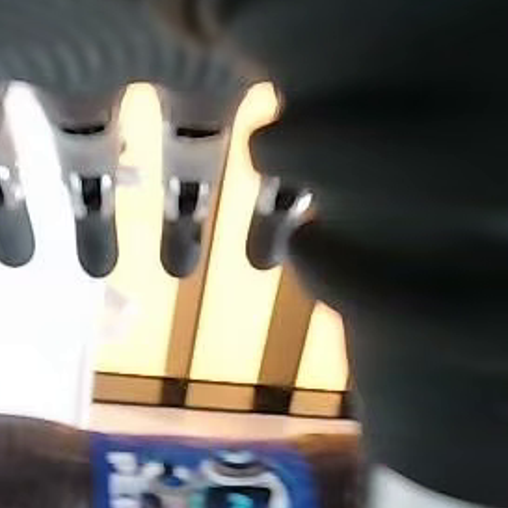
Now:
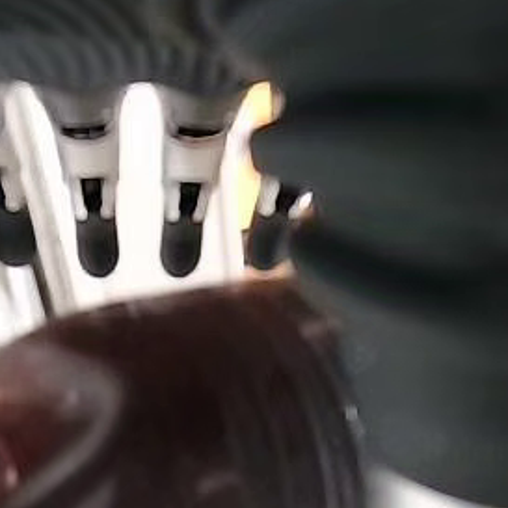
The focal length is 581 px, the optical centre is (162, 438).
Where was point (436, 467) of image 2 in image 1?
on the gripper
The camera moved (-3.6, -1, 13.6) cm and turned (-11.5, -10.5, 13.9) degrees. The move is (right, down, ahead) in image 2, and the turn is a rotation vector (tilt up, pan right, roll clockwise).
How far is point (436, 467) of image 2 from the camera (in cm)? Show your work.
Match in image 1: it moves with the camera, so can't triangulate
Depth by eye ≈ 6.4 cm
